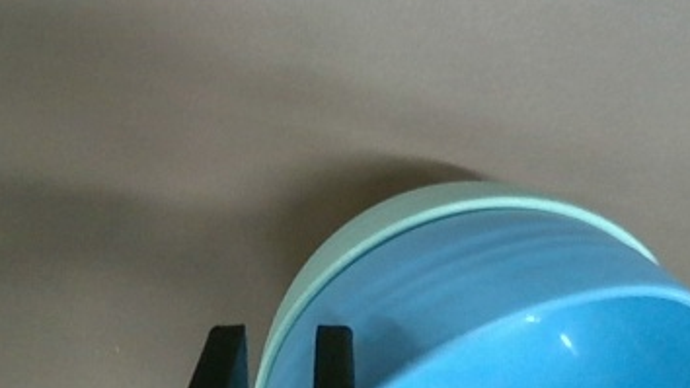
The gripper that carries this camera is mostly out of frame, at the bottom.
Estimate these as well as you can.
Measure the gap from the fingertips to the blue bowl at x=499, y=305. (in cm) Leave out the unit.

5.2

